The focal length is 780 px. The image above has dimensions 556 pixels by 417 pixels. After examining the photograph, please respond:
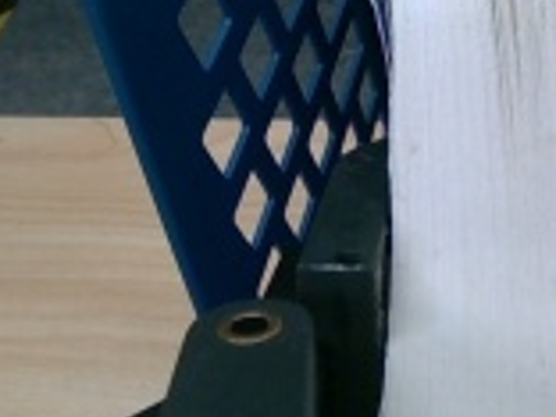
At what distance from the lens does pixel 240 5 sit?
13.7 centimetres

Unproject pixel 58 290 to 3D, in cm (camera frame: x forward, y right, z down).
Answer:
(40.2, -9.9, 3.8)

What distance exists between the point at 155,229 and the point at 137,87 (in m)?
0.296

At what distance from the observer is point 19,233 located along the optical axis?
1.404 feet

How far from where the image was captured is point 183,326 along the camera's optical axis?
370 mm

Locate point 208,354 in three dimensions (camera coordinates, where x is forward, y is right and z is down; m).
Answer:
(0.071, -0.005, 0.013)

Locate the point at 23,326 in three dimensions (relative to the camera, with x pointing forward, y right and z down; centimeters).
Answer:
(39.7, -11.3, 5.3)

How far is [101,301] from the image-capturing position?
1.282ft

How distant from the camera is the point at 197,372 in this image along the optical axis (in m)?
0.069

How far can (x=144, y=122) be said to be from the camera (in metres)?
0.115

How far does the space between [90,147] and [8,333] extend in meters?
0.105

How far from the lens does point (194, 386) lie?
0.221 ft

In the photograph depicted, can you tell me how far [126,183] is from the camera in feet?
1.396

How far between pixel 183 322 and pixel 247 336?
30.0 centimetres

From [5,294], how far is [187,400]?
0.366m

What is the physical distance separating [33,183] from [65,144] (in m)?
0.027

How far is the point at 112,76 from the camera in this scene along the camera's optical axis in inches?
4.34

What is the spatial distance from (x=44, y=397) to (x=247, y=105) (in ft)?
0.876
